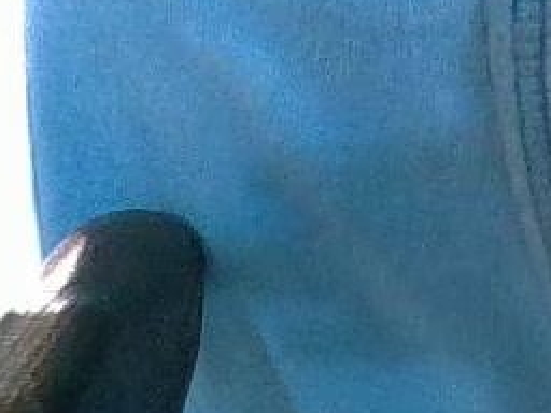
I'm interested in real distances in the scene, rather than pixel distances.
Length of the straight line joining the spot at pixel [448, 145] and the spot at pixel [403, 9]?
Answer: 1.4 centimeters
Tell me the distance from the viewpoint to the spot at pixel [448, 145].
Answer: 8.7 centimeters
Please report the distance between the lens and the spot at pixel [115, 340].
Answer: 7.8 centimeters
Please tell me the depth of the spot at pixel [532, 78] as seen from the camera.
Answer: 7.7 centimeters
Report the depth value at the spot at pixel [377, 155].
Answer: 9.5 centimeters
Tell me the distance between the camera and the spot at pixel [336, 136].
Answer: 9.7 centimeters
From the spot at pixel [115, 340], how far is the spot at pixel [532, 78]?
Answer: 4.3 centimeters
